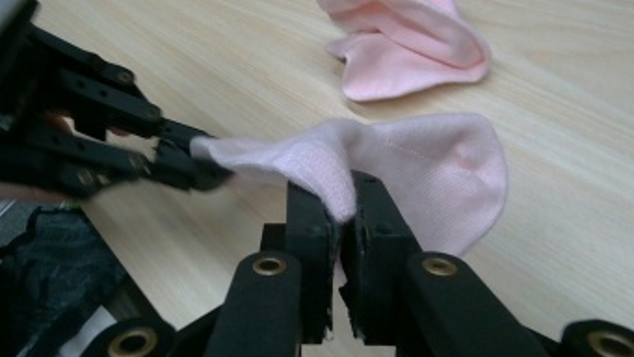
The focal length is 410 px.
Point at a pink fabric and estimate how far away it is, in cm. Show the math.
Position in the image: (411, 49)
Endpoints: (329, 45), (461, 19)
Size in pixels = sqrt((461 - 329)^2 + (45 - 19)^2) = 135 px
Physical size: about 8.0 cm
Depth = focal length * physical size / size in pixels = 410 * 8.0 / 135 = 24.3 cm
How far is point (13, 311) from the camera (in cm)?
28.6
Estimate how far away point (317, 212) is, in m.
0.088
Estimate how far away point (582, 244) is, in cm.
17.6
